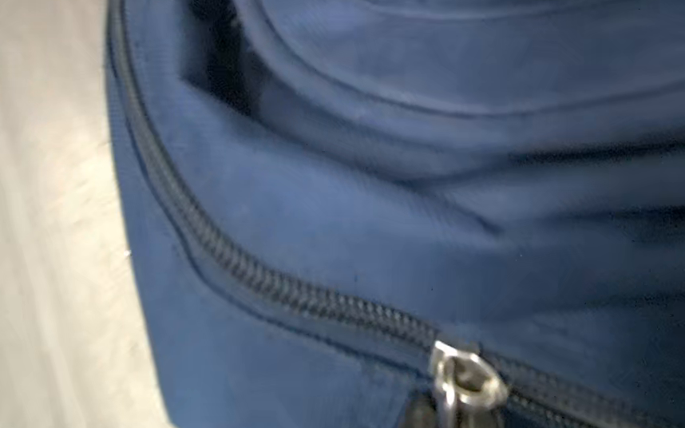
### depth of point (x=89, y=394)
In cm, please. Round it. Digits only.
26

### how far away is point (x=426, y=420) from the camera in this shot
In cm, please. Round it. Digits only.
9

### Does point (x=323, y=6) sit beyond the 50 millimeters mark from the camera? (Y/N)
Y

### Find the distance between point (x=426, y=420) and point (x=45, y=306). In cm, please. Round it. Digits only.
21

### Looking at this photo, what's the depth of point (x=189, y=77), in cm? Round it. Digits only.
14

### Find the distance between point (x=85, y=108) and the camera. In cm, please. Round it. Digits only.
26

